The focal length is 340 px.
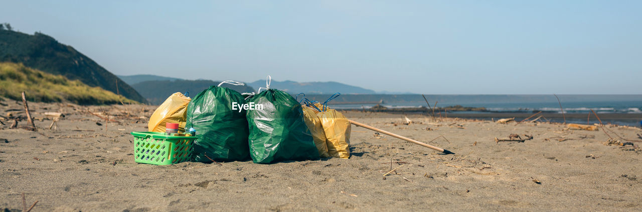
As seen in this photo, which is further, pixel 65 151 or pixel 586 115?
pixel 586 115

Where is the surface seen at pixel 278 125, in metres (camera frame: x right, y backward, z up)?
(-0.45, -3.51, -0.20)

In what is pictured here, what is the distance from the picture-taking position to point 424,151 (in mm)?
4840

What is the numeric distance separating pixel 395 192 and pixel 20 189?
2802mm

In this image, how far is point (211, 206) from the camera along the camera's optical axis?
7.30 ft

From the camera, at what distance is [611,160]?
4.16 m

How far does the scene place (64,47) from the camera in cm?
3275

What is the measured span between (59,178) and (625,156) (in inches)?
252

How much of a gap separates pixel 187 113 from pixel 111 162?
916 mm

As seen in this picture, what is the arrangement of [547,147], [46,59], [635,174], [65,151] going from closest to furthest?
[635,174] < [65,151] < [547,147] < [46,59]

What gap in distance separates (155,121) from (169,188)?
1.52m

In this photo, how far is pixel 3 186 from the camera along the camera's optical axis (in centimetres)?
249

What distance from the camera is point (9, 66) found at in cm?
1583

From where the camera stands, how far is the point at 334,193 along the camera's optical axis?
2.63m

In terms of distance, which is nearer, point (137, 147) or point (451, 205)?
point (451, 205)

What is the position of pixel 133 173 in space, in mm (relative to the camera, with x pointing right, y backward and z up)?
(-1722, -3080, -618)

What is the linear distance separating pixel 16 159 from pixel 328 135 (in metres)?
3.27

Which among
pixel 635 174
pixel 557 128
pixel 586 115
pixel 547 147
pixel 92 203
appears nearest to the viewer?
pixel 92 203

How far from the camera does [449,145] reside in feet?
18.1

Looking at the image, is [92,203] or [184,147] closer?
[92,203]

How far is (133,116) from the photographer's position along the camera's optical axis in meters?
9.67

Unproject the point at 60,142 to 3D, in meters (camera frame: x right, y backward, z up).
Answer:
(-3.62, -4.66, -0.51)

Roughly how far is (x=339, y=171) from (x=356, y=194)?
76cm
